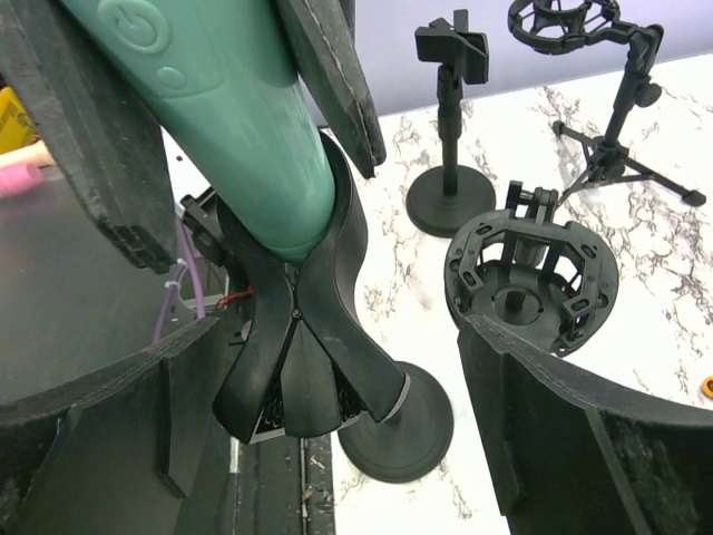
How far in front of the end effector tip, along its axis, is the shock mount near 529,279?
About 11.4 cm

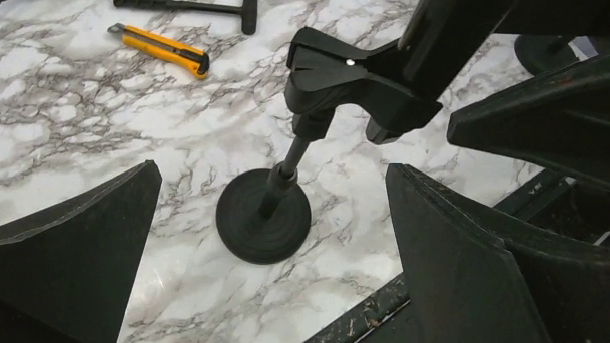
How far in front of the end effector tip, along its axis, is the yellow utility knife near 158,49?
About 32.8 cm

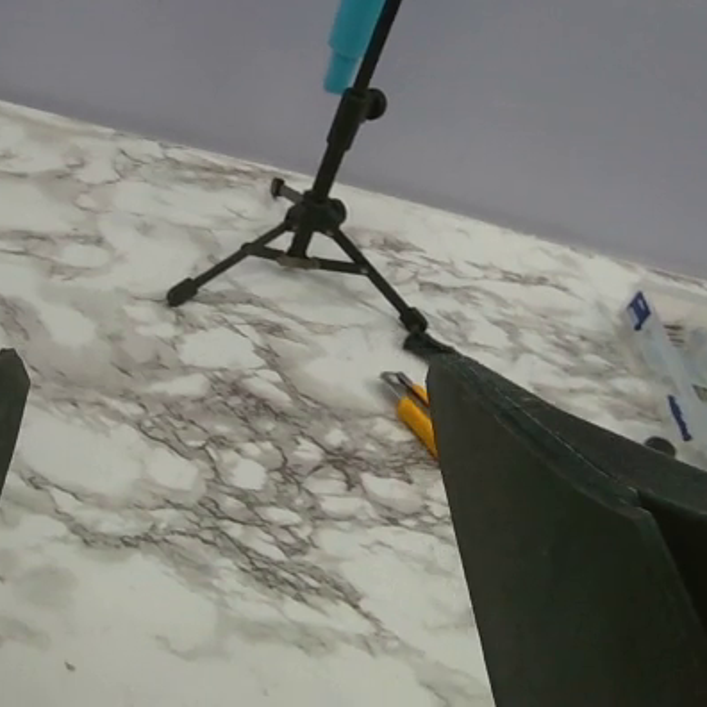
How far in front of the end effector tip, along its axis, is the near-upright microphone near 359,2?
About 38.9 cm

